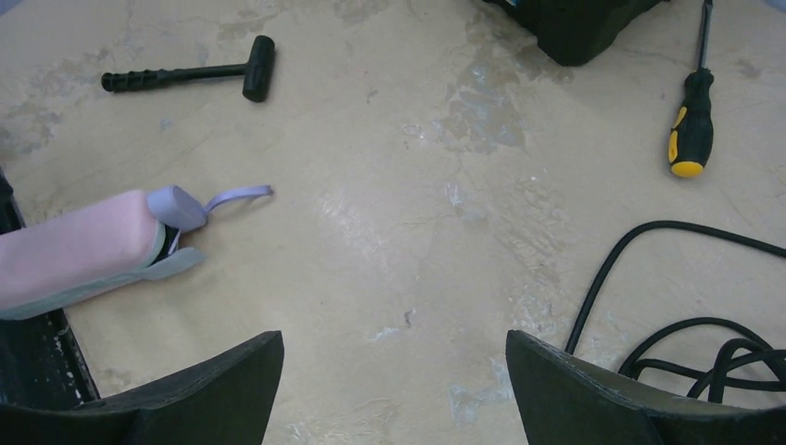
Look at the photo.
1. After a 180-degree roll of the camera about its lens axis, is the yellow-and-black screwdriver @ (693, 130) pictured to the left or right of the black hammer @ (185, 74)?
left
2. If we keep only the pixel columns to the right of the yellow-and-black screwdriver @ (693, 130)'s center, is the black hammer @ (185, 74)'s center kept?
no
